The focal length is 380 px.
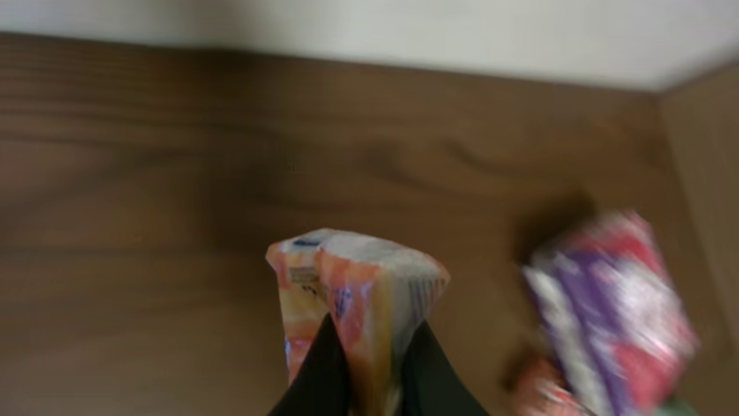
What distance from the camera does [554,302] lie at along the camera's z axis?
277 mm

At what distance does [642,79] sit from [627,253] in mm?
299

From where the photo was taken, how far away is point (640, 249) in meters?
0.304

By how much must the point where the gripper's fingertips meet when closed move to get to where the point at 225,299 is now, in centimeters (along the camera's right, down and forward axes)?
(-8.0, 1.8, 11.8)

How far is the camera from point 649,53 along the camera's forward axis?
1.323 feet

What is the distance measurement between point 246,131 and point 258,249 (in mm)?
76

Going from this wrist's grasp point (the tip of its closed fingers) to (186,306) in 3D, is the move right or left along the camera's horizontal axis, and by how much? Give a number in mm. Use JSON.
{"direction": "left", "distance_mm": 98}

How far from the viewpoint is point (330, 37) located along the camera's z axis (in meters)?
0.249

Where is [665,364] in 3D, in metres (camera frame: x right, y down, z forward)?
(0.234, 0.123, 0.289)

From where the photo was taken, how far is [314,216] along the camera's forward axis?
0.813 feet

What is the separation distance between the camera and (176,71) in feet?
0.744

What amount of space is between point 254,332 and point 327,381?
0.172m

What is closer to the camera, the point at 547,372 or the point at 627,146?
the point at 547,372

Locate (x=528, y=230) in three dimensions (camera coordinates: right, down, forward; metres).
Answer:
(0.146, 0.022, 0.337)

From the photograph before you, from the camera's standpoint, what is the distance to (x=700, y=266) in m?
0.461

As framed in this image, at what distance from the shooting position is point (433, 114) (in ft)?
1.031

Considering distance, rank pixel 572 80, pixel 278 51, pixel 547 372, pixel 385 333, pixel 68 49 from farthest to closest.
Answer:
pixel 572 80 → pixel 547 372 → pixel 278 51 → pixel 68 49 → pixel 385 333

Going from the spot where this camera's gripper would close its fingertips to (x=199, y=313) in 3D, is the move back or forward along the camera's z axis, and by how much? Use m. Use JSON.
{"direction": "forward", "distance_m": 0.111}

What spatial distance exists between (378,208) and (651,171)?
394 mm

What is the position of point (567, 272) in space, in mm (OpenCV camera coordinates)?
(148, 48, 274)

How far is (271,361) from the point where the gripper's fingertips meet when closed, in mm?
145

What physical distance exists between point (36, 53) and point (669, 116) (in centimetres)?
64.8

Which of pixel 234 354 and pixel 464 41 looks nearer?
pixel 234 354

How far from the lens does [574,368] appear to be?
0.924 feet

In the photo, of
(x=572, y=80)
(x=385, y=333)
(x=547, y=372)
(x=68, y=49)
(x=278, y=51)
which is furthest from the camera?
(x=572, y=80)

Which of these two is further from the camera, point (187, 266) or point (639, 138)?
point (639, 138)

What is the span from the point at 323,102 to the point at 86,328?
0.633 feet
